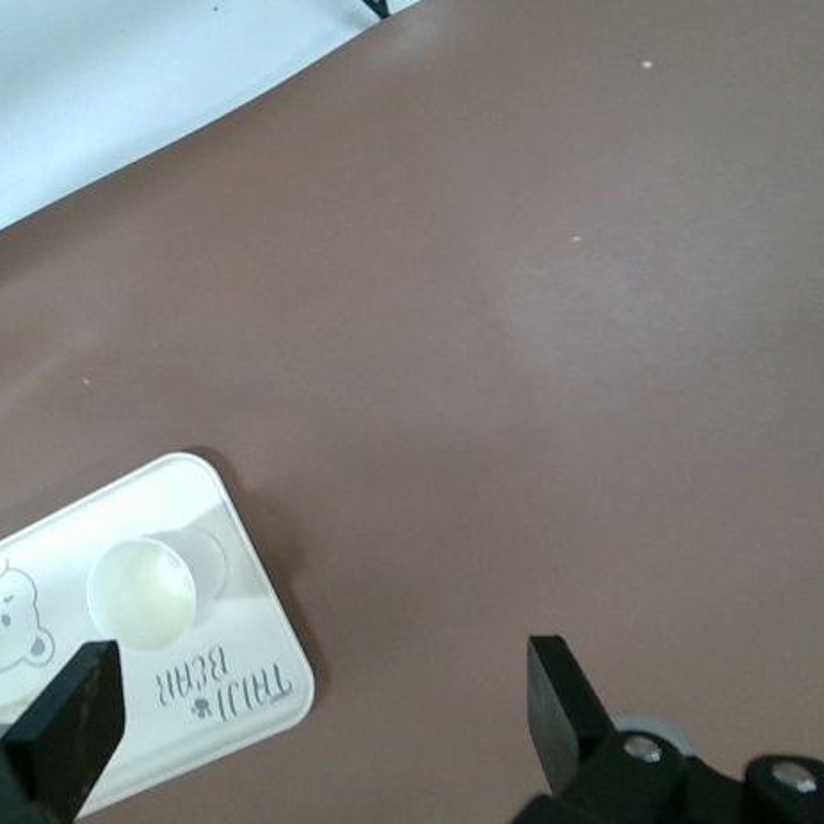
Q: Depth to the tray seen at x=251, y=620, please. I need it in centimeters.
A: Estimated at 52 cm.
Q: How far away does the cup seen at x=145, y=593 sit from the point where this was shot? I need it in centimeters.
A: 50 cm or so.
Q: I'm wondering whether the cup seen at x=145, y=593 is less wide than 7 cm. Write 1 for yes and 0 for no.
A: 0
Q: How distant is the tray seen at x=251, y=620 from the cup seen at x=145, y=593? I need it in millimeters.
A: My estimate is 81 mm.
